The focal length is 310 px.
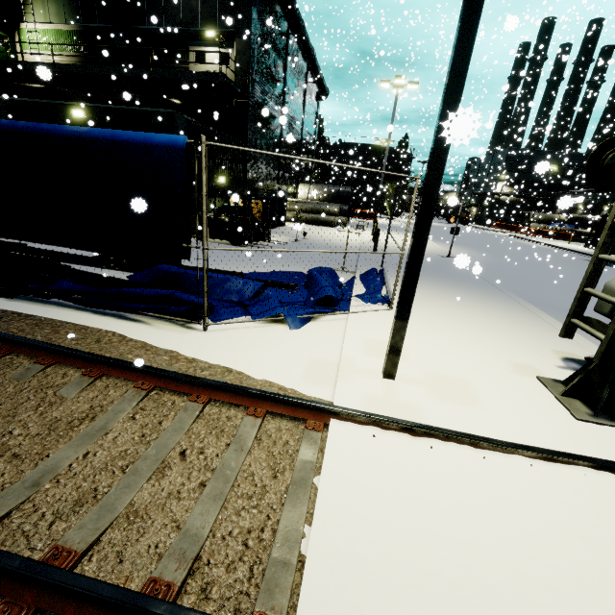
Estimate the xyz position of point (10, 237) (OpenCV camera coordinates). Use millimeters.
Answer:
(-5482, -1284, 5668)

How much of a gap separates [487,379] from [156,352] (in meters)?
5.19

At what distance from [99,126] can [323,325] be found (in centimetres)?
1397

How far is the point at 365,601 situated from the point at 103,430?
2.83 m

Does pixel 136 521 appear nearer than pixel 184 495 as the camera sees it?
Yes

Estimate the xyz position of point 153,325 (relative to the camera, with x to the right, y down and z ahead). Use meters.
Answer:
(-2.86, 0.33, 5.70)

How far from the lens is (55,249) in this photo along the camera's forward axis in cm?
1020

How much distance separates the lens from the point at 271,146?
81.3 feet

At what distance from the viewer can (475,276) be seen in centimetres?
1262

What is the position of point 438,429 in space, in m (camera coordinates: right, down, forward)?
(1.46, 1.36, 3.43)

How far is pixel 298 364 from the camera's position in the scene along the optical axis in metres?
4.93

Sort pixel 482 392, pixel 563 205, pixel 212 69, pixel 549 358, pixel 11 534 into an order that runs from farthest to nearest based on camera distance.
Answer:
pixel 212 69, pixel 549 358, pixel 482 392, pixel 563 205, pixel 11 534

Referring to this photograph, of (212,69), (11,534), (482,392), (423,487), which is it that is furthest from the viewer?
(212,69)

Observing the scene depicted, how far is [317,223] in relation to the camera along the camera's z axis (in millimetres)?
27516

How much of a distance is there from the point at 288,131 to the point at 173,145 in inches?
1102

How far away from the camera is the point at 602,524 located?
2684 millimetres

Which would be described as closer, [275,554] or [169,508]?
[275,554]

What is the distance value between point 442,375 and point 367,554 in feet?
10.3

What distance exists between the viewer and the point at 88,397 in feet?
11.8

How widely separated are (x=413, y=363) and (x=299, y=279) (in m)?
5.40

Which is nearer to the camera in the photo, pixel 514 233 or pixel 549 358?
pixel 549 358

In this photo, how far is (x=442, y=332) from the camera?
645 centimetres

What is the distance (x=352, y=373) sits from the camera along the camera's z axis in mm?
4559
